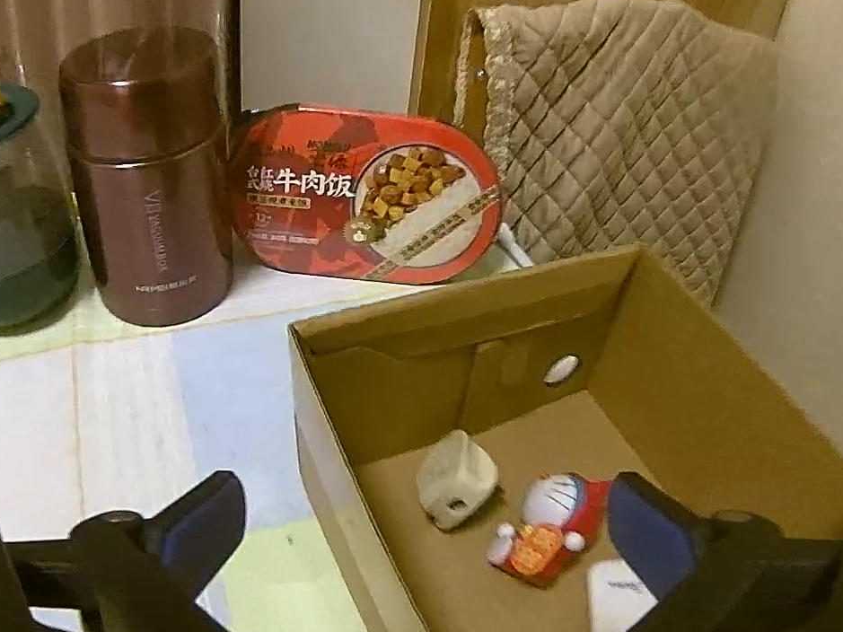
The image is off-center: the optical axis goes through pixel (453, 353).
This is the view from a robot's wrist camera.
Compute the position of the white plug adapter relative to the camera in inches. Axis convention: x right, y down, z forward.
(0.6, 3.3, 13.7)
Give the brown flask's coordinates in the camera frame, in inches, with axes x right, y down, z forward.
(-7.1, -3.1, 15.8)
